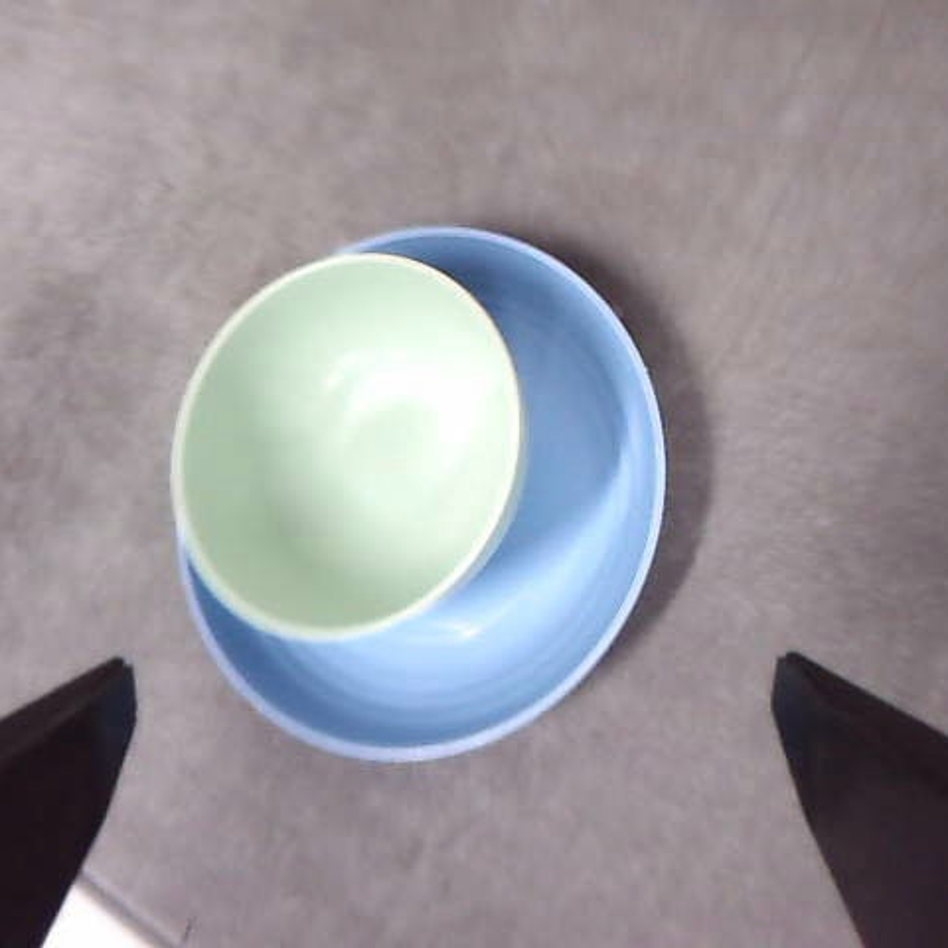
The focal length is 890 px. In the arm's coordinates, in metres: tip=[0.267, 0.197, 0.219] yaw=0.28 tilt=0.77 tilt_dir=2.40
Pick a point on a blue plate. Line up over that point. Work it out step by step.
Blue plate: at (435, 686)
Spot straight below the gripper: (725, 706)
Error right in the picture ≈ -0.100 m
Error up in the picture ≈ 0.007 m
Picture right, in the arm's axes = (cos(yaw), sin(yaw)) = (cos(0.28), sin(0.28)) = (0.961, 0.276)
Picture up, in the arm's axes = (-sin(yaw), cos(yaw)) = (-0.276, 0.961)
Move = error right × picture right + error up × picture up = -0.100 × (0.961, 0.276) + 0.007 × (-0.276, 0.961) = (-0.098, -0.021) m
Goal = tip + move = (0.267, 0.197) + (-0.098, -0.021) = (0.169, 0.176) m
Length of the move = √((-0.098)² + (-0.021)²) = 0.100 m
Lined up already (within 0.02 m)? 0.100 ≥ 0.02, so no
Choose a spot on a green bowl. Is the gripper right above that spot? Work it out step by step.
Green bowl: at (348, 453)
Spot straight below the gripper: (725, 706)
Error right in the picture ≈ -0.136 m
Error up in the picture ≈ 0.098 m
Picture right, in the arm's axes = (cos(yaw), sin(yaw)) = (cos(0.28), sin(0.28)) = (0.961, 0.276)
Picture up, in the arm's axes = (-sin(yaw), cos(yaw)) = (-0.276, 0.961)
Move = error right × picture right + error up × picture up = -0.136 × (0.961, 0.276) + 0.098 × (-0.276, 0.961) = (-0.158, 0.057) m
Goal = tip + move = (0.267, 0.197) + (-0.158, 0.057) = (0.109, 0.254) m
Length of the move = √((-0.158)² + 0.057²) = 0.168 m
Lined up (within 0.02 m)? 0.168 ≥ 0.02, so no
